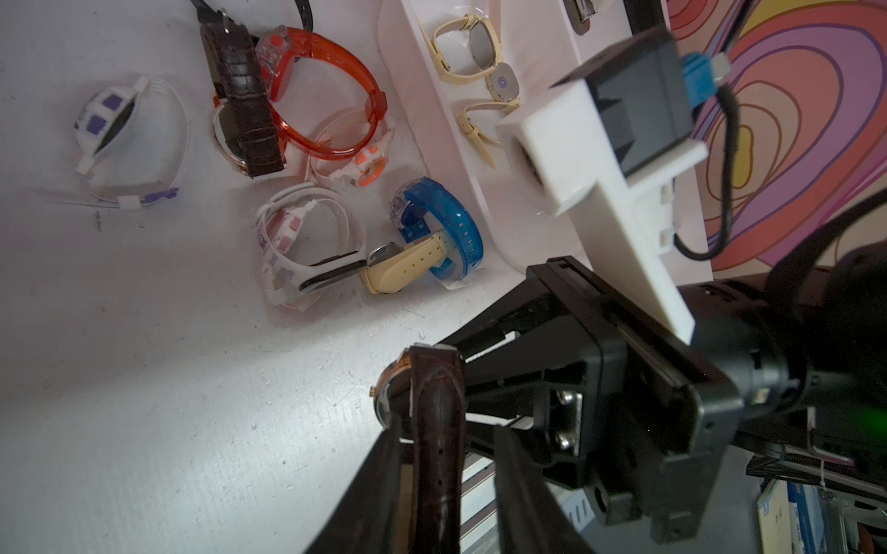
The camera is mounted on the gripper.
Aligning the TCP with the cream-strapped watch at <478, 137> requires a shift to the right.
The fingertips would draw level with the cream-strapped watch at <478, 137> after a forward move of 25 centimeters.
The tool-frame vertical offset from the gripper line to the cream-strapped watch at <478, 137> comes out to 6 centimeters up.
